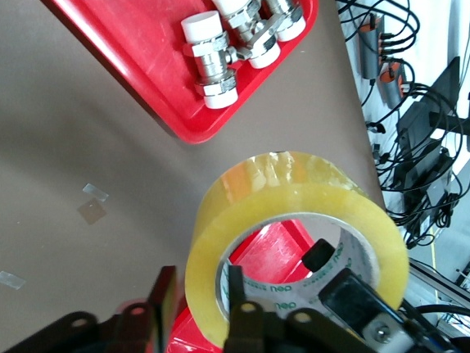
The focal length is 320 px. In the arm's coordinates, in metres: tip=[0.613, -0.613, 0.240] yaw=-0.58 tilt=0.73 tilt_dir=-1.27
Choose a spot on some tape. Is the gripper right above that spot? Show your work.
Tape: pixel (275, 187)
Where the gripper would land: (202, 284)
Gap right in the picture ≈ 0.027 m
Gap up in the picture ≈ 0.059 m
Picture right, in the arm's axes = (cos(yaw), sin(yaw)) = (cos(-0.58), sin(-0.58)) = (0.836, -0.548)
Picture up, in the arm's axes = (-sin(yaw), cos(yaw)) = (0.548, 0.836)
Move = gap right * picture right + gap up * picture up = 0.027 * (0.836, -0.548) + 0.059 * (0.548, 0.836) = (0.055, 0.035) m
New position = tip + move = (0.613, -0.613) + (0.055, 0.035) = (0.668, -0.578) m
Length of the move = sqrt(0.055^2 + 0.035^2) = 0.065 m
Lined up (within 0.02 m)? 0.065 >= 0.02, so no
